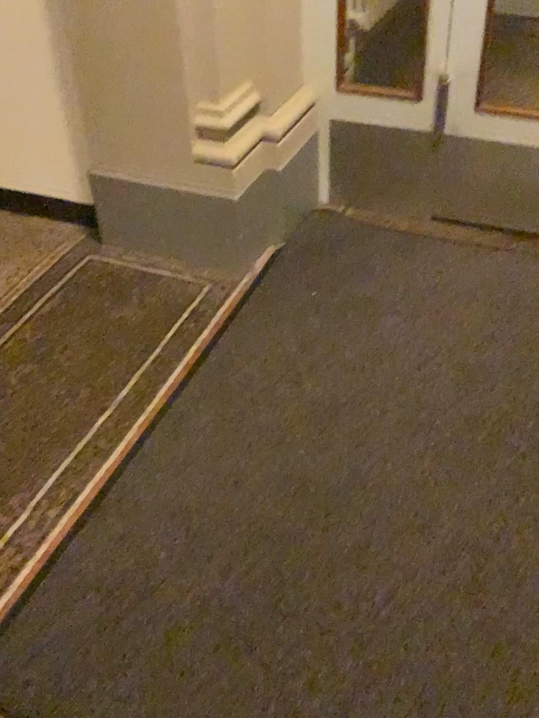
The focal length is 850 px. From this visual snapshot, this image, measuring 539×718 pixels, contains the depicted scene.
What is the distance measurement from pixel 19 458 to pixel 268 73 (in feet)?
4.59

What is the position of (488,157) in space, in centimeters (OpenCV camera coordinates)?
(73, -66, 283)

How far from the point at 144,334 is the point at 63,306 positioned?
0.31 m

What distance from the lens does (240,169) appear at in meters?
2.63

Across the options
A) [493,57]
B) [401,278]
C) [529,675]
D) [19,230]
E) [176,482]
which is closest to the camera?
[529,675]

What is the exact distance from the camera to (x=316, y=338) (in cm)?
249

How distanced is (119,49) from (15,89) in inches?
20.1

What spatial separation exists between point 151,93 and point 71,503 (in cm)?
120

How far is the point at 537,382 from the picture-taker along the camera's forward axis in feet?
7.59

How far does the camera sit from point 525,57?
171 inches

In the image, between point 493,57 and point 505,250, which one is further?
point 493,57

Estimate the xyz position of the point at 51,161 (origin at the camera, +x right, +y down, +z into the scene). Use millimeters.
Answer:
(-735, -665, 2890)

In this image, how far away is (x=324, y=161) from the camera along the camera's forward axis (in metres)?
3.02

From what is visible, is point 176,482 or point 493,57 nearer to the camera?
point 176,482

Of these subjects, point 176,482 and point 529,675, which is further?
point 176,482

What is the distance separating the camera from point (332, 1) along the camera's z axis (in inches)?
107

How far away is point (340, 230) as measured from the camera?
2.97 meters

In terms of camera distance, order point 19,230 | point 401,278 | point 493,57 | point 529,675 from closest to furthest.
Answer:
point 529,675, point 401,278, point 19,230, point 493,57

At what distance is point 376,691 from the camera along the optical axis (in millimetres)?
1626

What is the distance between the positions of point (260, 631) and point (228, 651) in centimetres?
8

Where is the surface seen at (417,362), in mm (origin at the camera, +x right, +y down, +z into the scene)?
(414, 10, 2397)

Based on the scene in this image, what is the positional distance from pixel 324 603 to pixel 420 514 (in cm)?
33

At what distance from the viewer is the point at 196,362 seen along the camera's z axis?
2.42 meters
